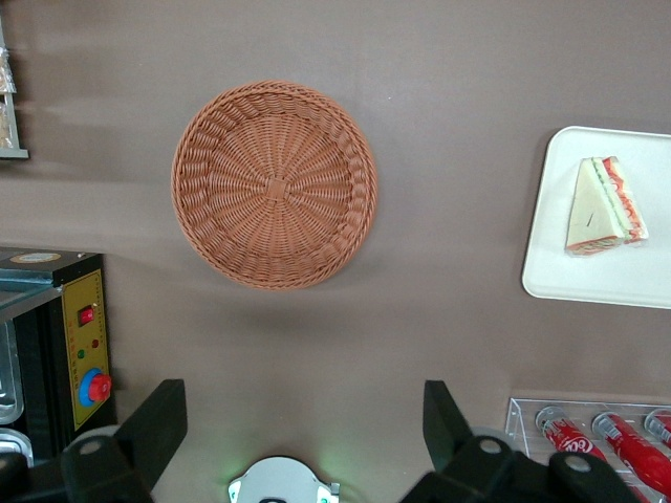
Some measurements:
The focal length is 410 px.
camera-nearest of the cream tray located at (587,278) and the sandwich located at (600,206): sandwich
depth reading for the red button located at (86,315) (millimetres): 615
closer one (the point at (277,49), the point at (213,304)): point at (277,49)
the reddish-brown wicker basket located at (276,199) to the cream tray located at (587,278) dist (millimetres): 510
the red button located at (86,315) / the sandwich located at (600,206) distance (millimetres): 765
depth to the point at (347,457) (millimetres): 737
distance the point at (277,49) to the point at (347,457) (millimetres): 689
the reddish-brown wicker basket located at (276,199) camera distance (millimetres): 616
